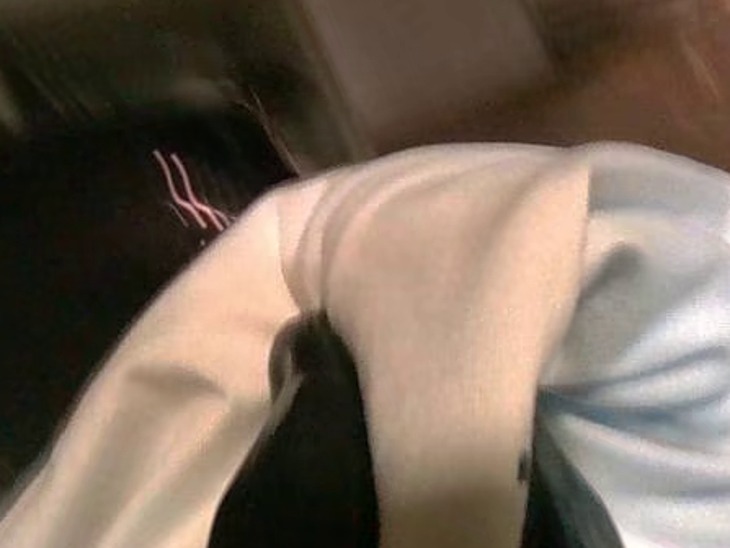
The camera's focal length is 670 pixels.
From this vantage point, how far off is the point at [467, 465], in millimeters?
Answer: Around 63 millimeters.
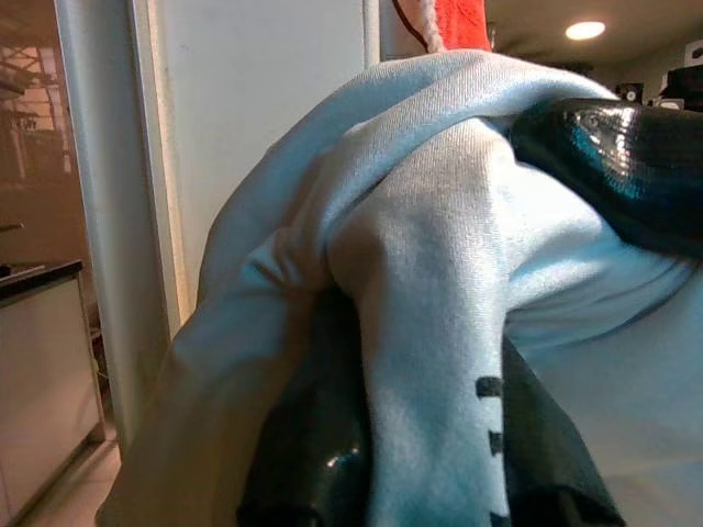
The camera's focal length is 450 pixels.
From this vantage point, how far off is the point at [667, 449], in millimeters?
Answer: Around 90 millimeters.
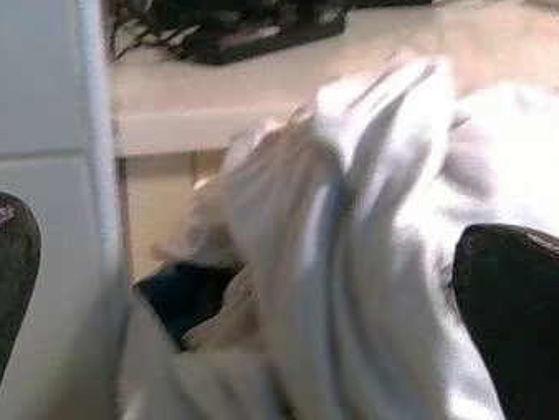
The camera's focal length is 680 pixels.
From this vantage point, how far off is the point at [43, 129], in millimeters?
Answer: Around 296 millimeters.
